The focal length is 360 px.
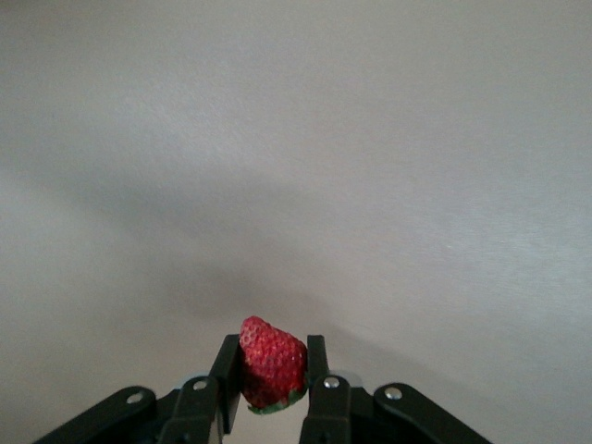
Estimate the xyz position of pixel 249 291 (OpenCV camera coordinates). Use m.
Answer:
(-0.032, 0.044, 0.231)

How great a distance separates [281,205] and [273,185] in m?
0.014

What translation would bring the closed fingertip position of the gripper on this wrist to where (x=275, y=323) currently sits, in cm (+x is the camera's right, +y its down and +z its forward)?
(-0.4, 0.4, 6.4)

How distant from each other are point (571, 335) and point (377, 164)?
149 millimetres

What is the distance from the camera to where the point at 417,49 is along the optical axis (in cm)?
21.5

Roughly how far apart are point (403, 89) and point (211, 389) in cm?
19.2

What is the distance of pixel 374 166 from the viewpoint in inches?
8.62

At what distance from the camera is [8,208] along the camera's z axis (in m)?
0.255

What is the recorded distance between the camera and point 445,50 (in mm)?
212

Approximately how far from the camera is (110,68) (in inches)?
9.59

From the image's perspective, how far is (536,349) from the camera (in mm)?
207

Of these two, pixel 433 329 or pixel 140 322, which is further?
pixel 140 322

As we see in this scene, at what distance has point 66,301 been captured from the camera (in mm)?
249

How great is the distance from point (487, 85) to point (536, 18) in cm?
4.5

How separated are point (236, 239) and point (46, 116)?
164mm

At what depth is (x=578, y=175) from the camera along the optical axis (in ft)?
0.666

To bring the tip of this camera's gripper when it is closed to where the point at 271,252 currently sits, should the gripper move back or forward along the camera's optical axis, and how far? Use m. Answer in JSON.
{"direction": "forward", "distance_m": 0.065}

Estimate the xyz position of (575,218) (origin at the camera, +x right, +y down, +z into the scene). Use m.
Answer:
(0.159, -0.003, 0.204)

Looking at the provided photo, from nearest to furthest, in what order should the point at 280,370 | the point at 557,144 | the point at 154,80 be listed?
the point at 280,370 < the point at 557,144 < the point at 154,80

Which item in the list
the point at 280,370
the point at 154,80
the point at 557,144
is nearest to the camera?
the point at 280,370

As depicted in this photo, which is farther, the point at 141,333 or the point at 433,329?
the point at 141,333

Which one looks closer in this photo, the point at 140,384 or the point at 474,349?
the point at 474,349

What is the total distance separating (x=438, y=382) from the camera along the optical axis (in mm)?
215

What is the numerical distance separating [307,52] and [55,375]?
0.920 feet

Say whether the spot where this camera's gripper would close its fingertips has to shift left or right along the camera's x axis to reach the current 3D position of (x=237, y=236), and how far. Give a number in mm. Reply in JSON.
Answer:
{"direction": "left", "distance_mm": 29}

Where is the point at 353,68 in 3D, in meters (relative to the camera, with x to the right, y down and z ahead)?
(0.034, -0.096, 0.220)

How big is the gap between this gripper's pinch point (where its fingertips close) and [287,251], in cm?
7.6
